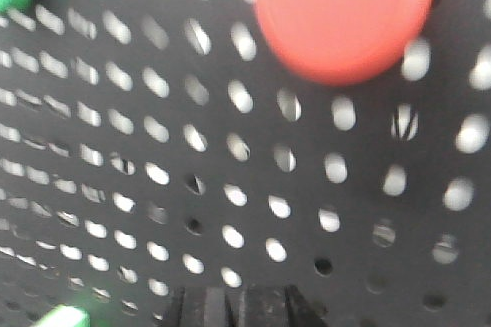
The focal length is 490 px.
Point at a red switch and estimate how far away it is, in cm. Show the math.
Location: (339, 24)
Edges: (260, 26), (422, 26)
Apparent size = 422 - 260 = 162 px
True size ≈ 3.8 cm
Depth = focal length · true size / apparent size = 490 · 3.8 / 162 = 11.5 cm
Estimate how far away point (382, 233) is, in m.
0.15
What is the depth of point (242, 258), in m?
0.18
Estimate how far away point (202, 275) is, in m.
0.19
